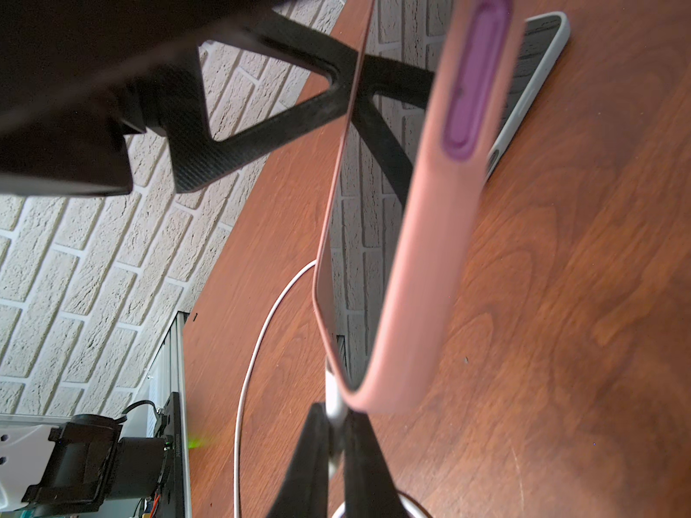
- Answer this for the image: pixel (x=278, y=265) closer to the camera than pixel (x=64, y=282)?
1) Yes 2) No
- 1)
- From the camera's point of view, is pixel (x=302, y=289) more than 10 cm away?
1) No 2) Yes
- 2)
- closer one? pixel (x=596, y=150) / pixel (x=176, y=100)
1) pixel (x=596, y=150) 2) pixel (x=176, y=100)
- 2)
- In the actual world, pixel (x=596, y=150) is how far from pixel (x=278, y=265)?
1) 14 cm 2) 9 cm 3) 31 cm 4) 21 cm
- 3)
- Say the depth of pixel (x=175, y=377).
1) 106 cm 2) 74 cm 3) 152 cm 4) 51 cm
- 4)
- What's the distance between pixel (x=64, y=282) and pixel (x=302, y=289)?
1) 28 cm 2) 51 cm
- 2)
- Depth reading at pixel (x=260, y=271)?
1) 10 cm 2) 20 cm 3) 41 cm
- 3)
